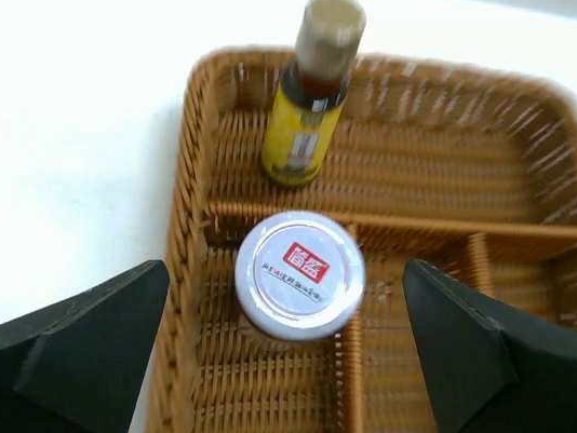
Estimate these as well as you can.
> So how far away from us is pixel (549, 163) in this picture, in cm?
33 cm
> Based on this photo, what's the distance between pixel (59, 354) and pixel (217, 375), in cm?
19 cm
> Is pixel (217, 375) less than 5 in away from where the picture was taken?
no
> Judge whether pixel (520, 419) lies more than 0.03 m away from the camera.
yes
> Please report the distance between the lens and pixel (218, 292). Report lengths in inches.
11 in
